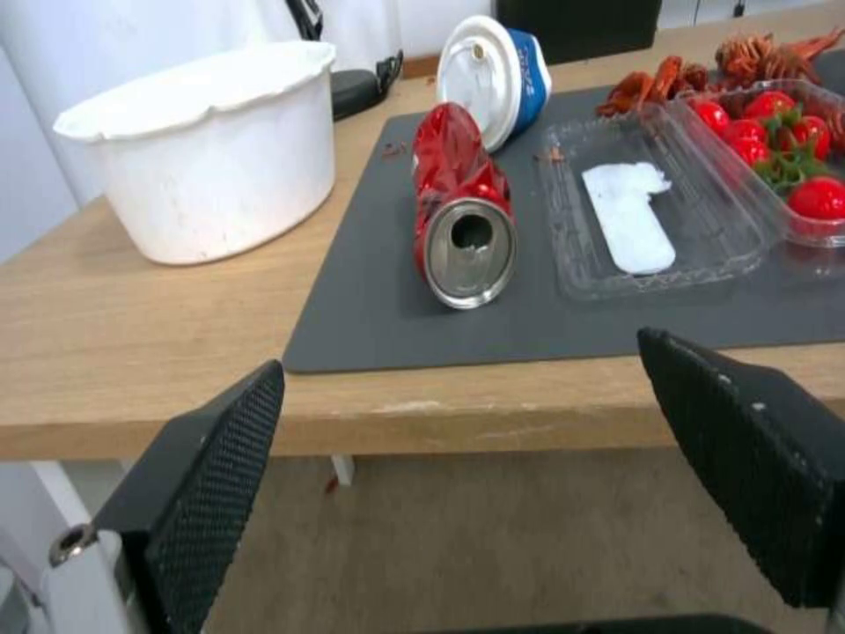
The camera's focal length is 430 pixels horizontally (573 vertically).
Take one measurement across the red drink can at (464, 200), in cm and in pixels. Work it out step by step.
True size ≈ 12.6 cm
Edge pixels: (464, 109), (465, 308)
Size in the image = √((465 - 464)² + (308 - 109)²) = 199 px
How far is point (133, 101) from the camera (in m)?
0.414
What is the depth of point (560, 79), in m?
0.575
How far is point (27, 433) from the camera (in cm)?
27.2
